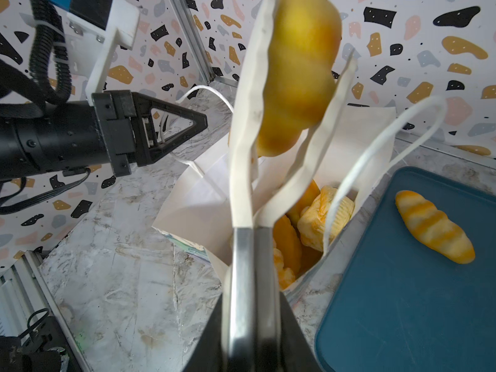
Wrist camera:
how far do I still have to push forward to be even with the teal tray near (410, 315)
132mm
Estimate the sideways and vertical offset of the teal tray near (410, 315) from the gripper's line of sight.
right by 242mm, down by 219mm
